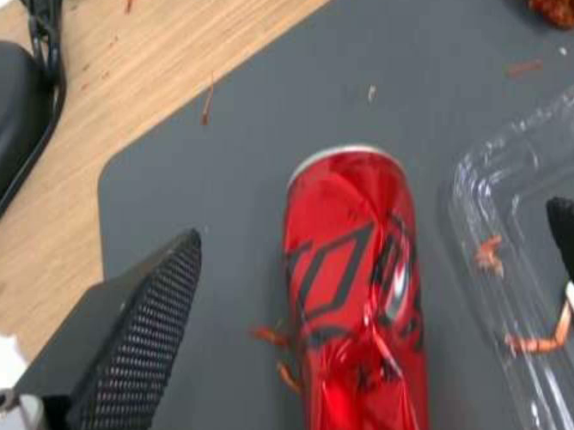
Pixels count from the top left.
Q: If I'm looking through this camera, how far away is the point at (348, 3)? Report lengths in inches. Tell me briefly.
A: Depth: 11.2 inches.
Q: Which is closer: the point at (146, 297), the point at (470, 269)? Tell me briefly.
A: The point at (146, 297) is nearer.
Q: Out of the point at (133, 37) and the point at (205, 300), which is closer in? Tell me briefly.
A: The point at (205, 300) is nearer.
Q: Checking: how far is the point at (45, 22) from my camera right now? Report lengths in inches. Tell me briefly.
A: The point at (45, 22) sits about 15.3 inches away.
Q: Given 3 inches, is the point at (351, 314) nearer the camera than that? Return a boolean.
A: False
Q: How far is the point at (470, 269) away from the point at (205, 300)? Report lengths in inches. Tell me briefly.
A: I'd say 5.6 inches.
